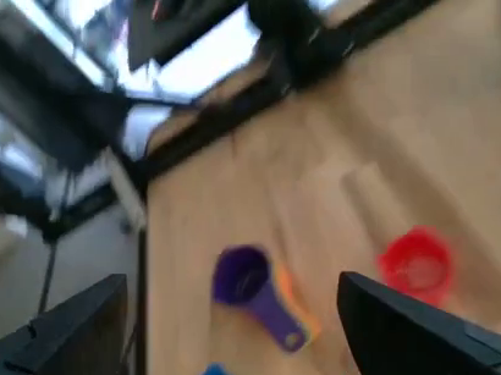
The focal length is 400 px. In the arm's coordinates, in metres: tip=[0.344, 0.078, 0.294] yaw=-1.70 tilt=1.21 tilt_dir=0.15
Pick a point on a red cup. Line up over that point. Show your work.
Red cup: at (416, 260)
Spot straight below the gripper: below the picture
Offset right in the picture ≈ 0.037 m
Offset up in the picture ≈ 0.170 m
Picture right, in the arm's axes = (cos(yaw), sin(yaw)) = (cos(-1.70), sin(-1.70)) = (-0.129, -0.992)
Picture up, in the arm's axes = (-sin(yaw), cos(yaw)) = (0.992, -0.129)
Move = offset right · picture right + offset up · picture up = 0.037 · (-0.129, -0.992) + 0.170 · (0.992, -0.129) = (0.164, -0.059) m
Target = tip + move = (0.344, 0.078) + (0.164, -0.059) = (0.508, 0.019) m
Distance to move = √(0.164² + (-0.059)²) = 0.174 m
Lined up already (within 0.02 m)? 0.174 ≥ 0.02, so no
